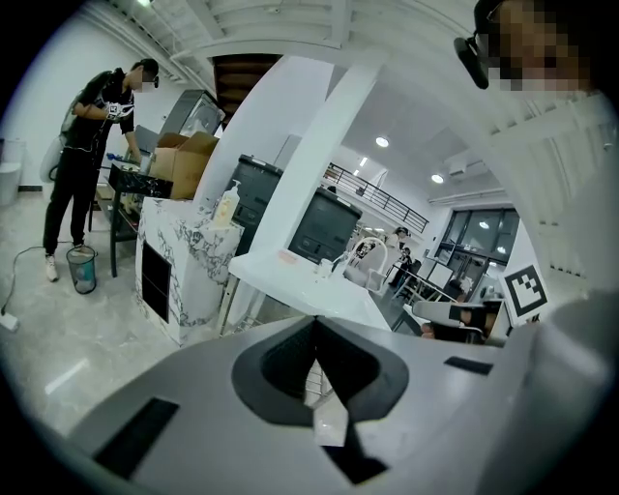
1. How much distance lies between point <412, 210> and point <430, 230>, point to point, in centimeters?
138 cm.
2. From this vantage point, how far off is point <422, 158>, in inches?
176 in.
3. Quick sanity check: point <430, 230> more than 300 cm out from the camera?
Yes.
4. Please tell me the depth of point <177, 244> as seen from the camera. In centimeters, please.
52 cm.
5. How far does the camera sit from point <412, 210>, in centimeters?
599 cm.
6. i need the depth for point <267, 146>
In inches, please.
67 in.
